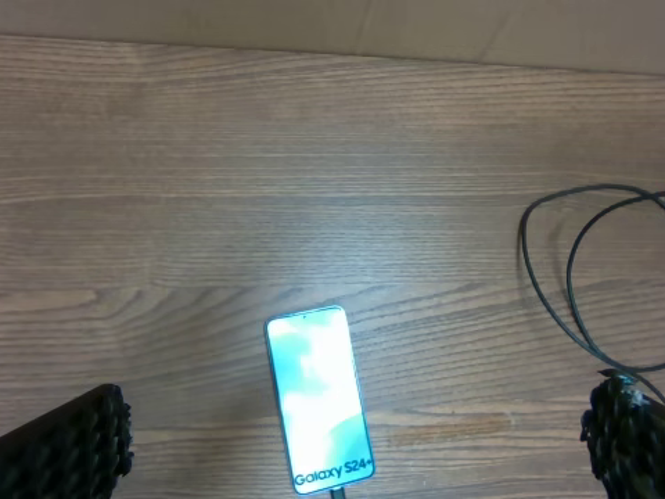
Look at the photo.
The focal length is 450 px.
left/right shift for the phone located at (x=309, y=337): 3 cm left
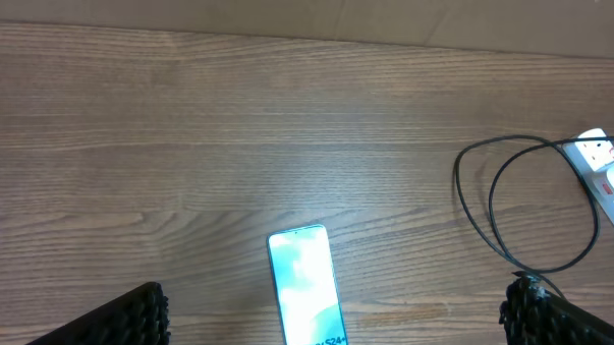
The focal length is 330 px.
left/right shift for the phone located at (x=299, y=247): 3 cm left
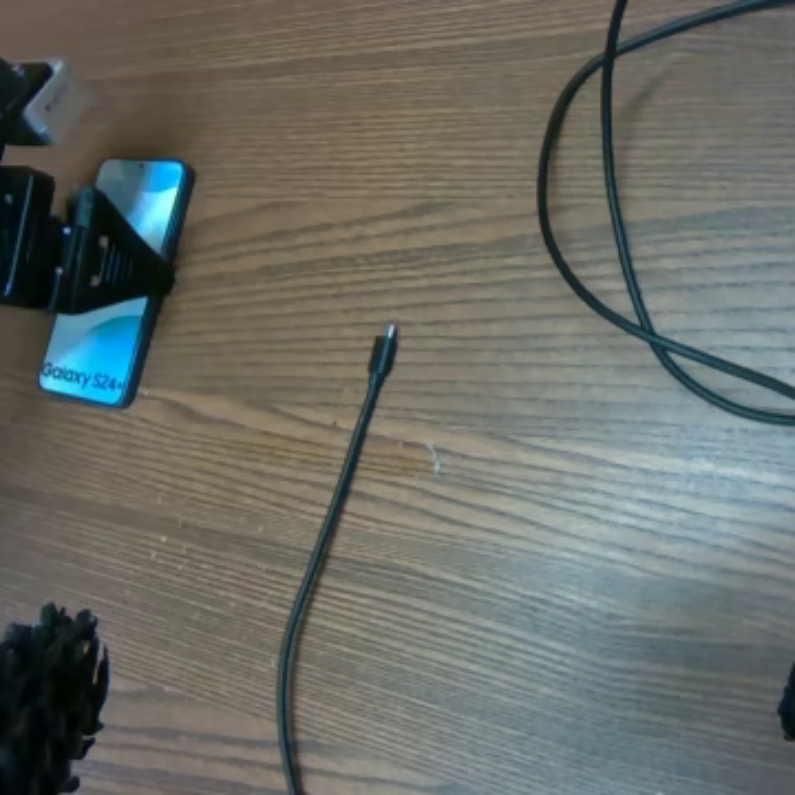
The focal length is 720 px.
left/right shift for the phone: 22 cm left
